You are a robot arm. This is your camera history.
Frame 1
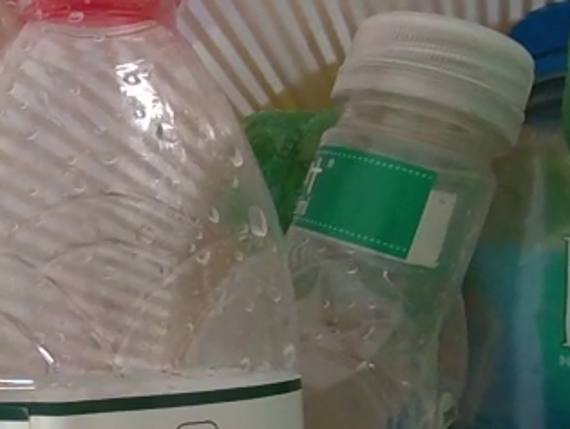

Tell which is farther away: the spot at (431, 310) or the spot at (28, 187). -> The spot at (431, 310).
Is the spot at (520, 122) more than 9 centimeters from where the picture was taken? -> Yes.
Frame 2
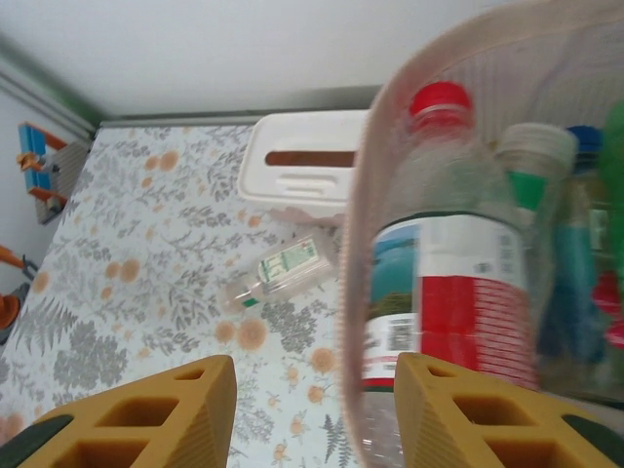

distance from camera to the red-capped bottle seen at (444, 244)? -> 14.2 centimeters.
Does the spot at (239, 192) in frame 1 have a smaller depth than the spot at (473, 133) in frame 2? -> Yes.
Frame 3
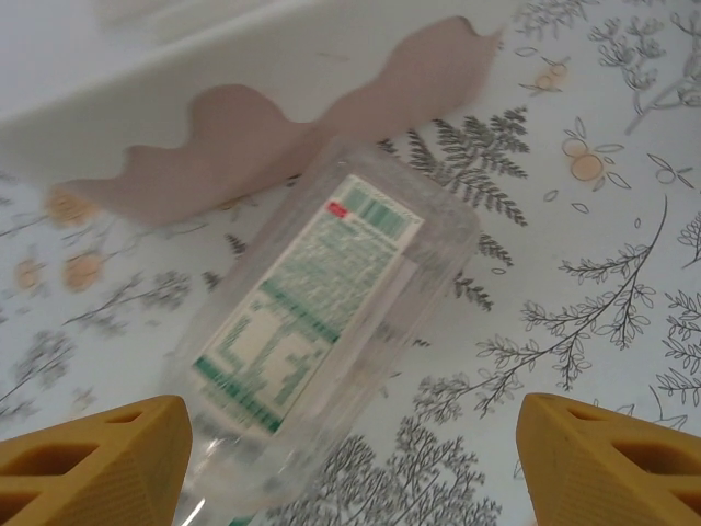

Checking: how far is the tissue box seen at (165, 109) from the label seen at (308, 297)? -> 6.7 centimeters.
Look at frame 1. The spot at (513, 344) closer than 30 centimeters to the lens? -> Yes.
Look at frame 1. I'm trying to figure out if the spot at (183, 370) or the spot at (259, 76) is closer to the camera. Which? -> The spot at (183, 370).
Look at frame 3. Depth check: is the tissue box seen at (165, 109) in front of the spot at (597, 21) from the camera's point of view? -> Yes.
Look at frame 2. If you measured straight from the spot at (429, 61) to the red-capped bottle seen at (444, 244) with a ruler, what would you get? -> 10.7 centimeters.
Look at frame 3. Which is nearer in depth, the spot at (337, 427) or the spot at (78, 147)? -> The spot at (78, 147).
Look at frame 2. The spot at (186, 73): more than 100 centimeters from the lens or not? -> No.
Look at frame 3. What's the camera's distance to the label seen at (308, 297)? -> 11.8 centimeters.
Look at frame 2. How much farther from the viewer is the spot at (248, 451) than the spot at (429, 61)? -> 26.3 centimeters.
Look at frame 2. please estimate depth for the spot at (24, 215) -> 75.9 centimeters.
